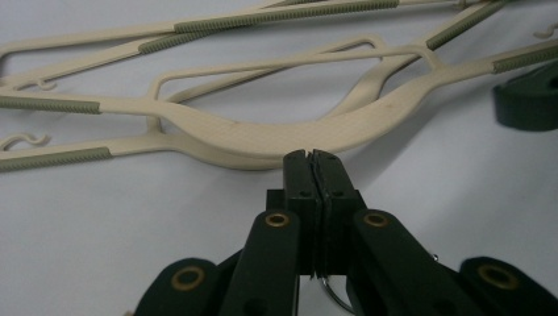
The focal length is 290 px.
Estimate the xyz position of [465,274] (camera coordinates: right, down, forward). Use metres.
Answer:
(0.039, 0.024, 0.059)

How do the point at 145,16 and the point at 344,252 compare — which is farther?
the point at 145,16

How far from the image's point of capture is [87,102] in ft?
0.511

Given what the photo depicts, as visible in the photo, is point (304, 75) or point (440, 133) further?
point (304, 75)

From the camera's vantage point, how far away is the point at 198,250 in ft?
0.455

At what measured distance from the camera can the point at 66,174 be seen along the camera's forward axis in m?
0.160

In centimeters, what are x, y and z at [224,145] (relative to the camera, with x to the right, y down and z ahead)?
(-2.1, -0.5, 10.9)

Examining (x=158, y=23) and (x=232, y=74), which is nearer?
(x=232, y=74)

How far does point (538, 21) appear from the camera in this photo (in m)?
0.184

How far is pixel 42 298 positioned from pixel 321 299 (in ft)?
0.429

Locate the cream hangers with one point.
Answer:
[263,132]

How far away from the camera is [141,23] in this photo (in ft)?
0.682

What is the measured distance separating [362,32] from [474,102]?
0.082 m

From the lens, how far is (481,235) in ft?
0.436

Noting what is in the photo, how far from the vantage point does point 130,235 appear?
0.472ft

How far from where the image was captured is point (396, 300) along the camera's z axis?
51 mm

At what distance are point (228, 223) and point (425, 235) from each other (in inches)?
3.75

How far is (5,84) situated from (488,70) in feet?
0.943
